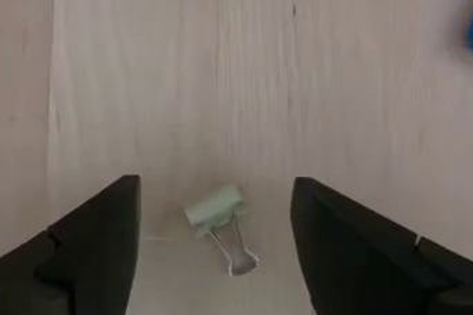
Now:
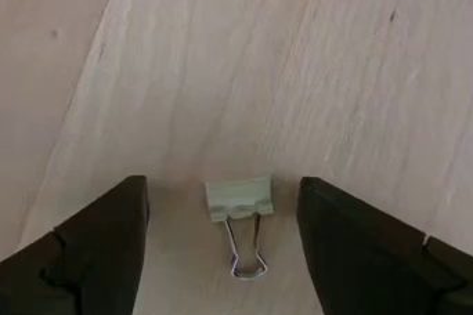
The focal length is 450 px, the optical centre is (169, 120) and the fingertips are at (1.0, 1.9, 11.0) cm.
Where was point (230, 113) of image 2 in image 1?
[184, 137]
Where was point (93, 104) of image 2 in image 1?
[65, 168]
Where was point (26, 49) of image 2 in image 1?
out of view
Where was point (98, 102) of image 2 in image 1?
[69, 166]
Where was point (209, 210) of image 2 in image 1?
[192, 226]
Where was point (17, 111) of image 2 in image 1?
[3, 193]
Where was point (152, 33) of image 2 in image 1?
[96, 91]
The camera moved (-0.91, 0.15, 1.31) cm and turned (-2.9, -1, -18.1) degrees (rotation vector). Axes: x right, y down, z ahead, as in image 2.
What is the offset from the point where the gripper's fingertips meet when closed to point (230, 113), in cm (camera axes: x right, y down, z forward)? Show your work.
Match in image 1: (184, 137)
Lens distortion: small
With the camera's turn undone = (184, 137) rotated by (2.9, 1, 18.1) degrees = (189, 120)
Parallax in x = 189 - 230 = -41 px
Pixels from centre = 189 - 169 = 20 px
Depth = (focal length * move right - pixels from centre * move ahead) / parallax = (450 * (-0.91) - 20 * 1.31) / (-41) = (-409.5 - 26.2) / (-41) = -435.7 / (-41) = 10.6 cm
Right of the camera = (x - centre x) * depth / focal length = (230 - 169) * 10.6 / 450 = 1.4 cm
Down from the camera = (y - centre y) * depth / focal length = (113 - 120) * 10.6 / 450 = -0.2 cm
Offset = (right, down, depth) - fingertips = (1.4, -0.2, 10.6) - (1.0, 1.9, 11.0) = (0.4, -2.1, -0.4) cm
Between the fingers? no
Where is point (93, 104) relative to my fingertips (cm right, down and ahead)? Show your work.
Match in image 1: (65, 168)
Lens distortion: small
With the camera's turn undone = (65, 168) rotated by (2.9, 1, 18.1) degrees = (67, 112)
Parallax in x = 67 - 93 = -26 px
Pixels from centre = 67 - 169 = -102 px
Depth = (focal length * move right - pixels from centre * move ahead) / parallax = (450 * (-0.91) - (-102) * 1.31) / (-26) = (-409.5 - (-133.62)) / (-26) = -275.88 / (-26) = 10.6 cm
Right of the camera = (x - centre x) * depth / focal length = (93 - 169) * 10.6 / 450 = -1.8 cm
Down from the camera = (y - centre y) * depth / focal length = (104 - 120) * 10.6 / 450 = -0.4 cm
Offset = (right, down, depth) - fingertips = (-1.8, -0.4, 10.6) - (1.0, 1.9, 11.0) = (-2.8, -2.3, -0.4) cm
Between the fingers? no
